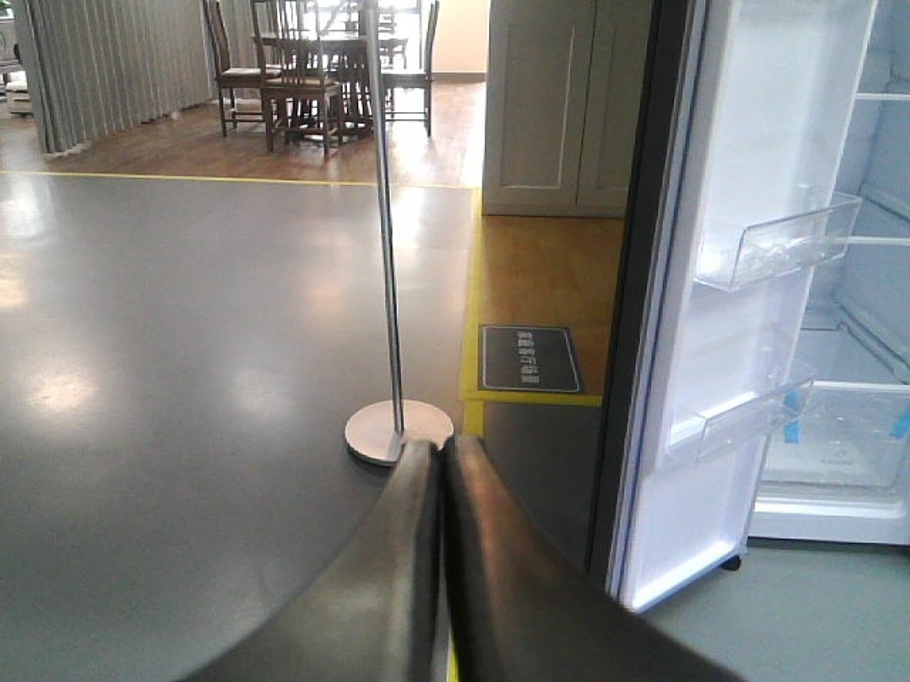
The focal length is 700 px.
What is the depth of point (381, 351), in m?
2.21
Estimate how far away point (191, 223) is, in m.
3.46
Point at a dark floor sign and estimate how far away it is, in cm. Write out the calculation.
Pixel: (529, 360)
Endpoints: (480, 357), (575, 360)
Apparent span = √((575 - 480)² + (360 - 357)²) = 95 px
Physical span ≈ 29.2 cm
Depth = focal length × physical span / apparent span = 700 × 29.2 / 95 = 215.2 cm
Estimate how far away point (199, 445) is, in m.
1.74
